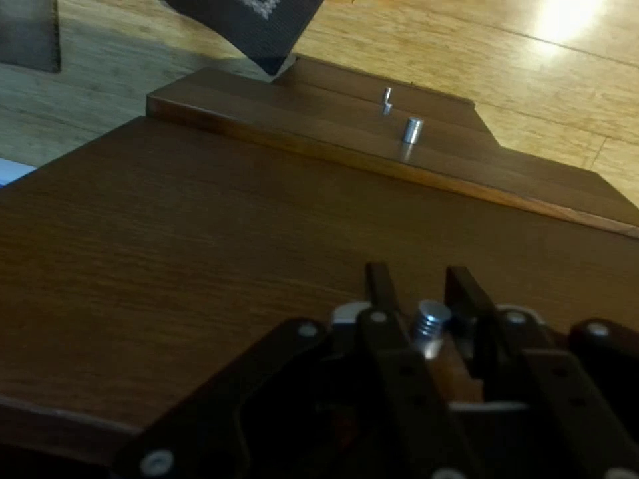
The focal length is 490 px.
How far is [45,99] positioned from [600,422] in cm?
131.0

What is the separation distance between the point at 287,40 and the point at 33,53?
1.877 feet

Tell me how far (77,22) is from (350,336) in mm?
1179

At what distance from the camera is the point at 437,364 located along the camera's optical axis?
156 millimetres

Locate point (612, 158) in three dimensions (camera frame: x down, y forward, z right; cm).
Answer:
(-17.8, 106.7, 64.5)

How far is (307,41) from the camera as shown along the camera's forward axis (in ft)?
3.46

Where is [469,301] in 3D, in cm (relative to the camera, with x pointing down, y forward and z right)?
(1.8, 14.0, 4.3)

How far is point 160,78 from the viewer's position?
1.09 meters

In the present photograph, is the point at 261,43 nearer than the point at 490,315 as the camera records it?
No

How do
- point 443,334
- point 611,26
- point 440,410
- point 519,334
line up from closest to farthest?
point 440,410
point 519,334
point 443,334
point 611,26

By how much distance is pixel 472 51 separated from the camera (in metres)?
1.02

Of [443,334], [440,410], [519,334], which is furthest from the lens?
[443,334]

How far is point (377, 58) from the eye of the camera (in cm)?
104.8

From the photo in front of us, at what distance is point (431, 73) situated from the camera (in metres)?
1.05

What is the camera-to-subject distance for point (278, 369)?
0.10 meters

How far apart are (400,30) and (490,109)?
0.849 feet

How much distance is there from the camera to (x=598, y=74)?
1.01 metres

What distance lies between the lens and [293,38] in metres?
1.03

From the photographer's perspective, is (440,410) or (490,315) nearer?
(440,410)

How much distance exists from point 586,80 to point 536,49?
0.13m

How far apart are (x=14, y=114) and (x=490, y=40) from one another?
1.09 metres

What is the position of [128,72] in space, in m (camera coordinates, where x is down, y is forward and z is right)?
(-0.372, 1.094, -0.425)

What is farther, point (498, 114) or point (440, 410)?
point (498, 114)
